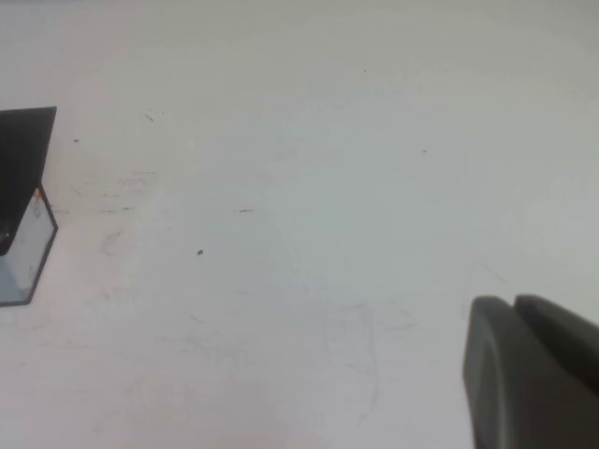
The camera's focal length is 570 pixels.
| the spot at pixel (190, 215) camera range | 35 cm |
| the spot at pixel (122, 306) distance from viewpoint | 31 cm |
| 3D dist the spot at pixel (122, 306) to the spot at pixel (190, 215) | 7 cm |
